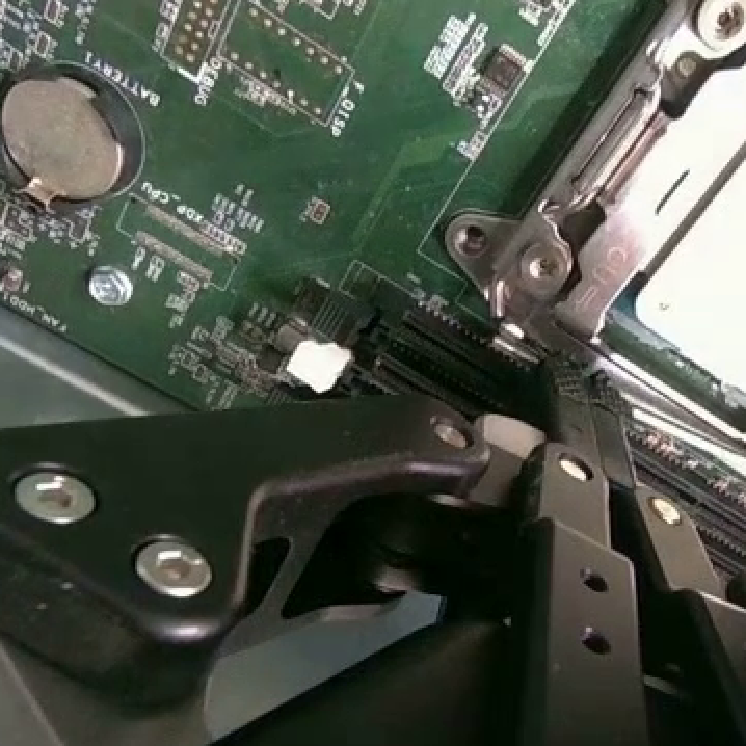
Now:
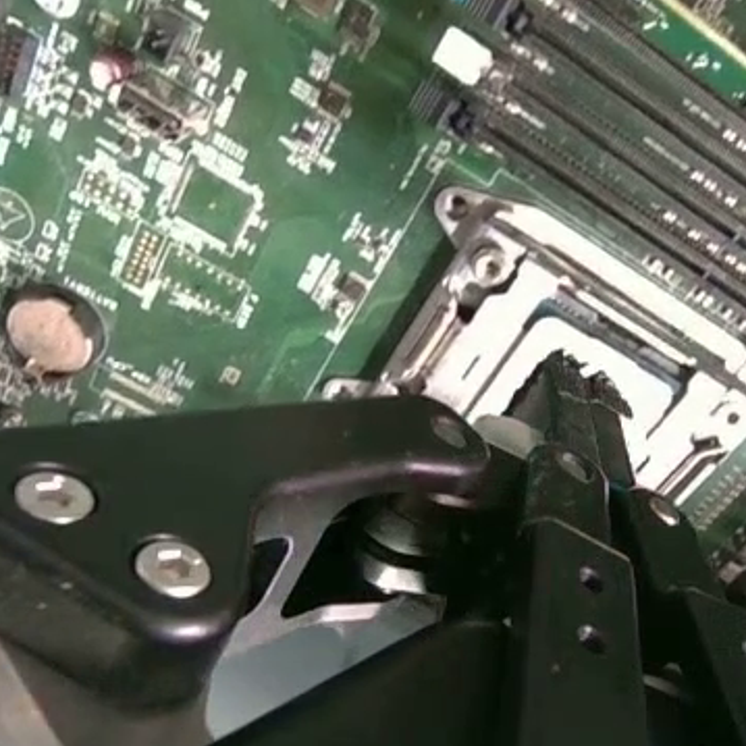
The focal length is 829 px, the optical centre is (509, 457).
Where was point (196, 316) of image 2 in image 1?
[273, 117]
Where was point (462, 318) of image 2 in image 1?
[667, 112]
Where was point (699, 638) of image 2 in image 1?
on the gripper
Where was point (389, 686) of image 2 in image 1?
on the gripper
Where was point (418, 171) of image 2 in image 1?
out of view
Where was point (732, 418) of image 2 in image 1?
out of view
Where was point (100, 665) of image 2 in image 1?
on the gripper
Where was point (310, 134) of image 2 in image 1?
out of view
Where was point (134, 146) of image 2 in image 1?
out of view
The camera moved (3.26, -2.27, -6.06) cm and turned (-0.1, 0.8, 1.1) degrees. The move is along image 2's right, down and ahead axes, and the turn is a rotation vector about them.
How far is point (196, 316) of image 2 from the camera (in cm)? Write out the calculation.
Match in image 1: (273, 117)
Lens distortion: small
With the camera's turn undone = (273, 117) rotated by (0.1, -0.8, -1.1) degrees = (254, 119)
Shift in y = 119 − 316 = -197 px
Pixels from centre = 119 − 457 = -338 px
Depth = (focal length × move down − pixels from centre × move ahead) ÷ shift = (829 × (-2.27) − (-338) × (-6.06)) ÷ (-197) = (-1881.83 − 2048.28) ÷ (-197) = -3930.11 ÷ (-197) = 19.9 cm
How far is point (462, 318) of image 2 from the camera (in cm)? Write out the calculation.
Match in image 1: (667, 112)
Lens distortion: small
With the camera's turn undone = (667, 112) rotated by (0.1, -0.8, -1.1) degrees = (649, 108)
Shift in y = 108 − 318 = -210 px
Pixels from centre = 108 − 457 = -349 px
Depth = (focal length × move down − pixels from centre × move ahead) ÷ shift = (829 × (-2.27) − (-349) × (-6.06)) ÷ (-210) = (-1881.83 − 2114.94) ÷ (-210) = -3996.77 ÷ (-210) = 19.0 cm
